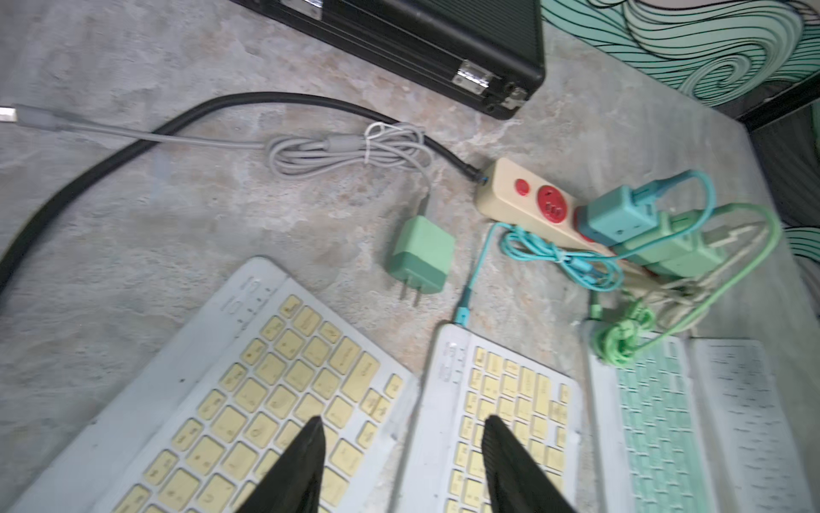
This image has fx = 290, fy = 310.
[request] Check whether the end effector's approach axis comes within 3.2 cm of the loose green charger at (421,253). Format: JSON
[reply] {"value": true}
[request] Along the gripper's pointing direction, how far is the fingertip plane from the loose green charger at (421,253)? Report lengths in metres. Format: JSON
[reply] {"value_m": 0.132}
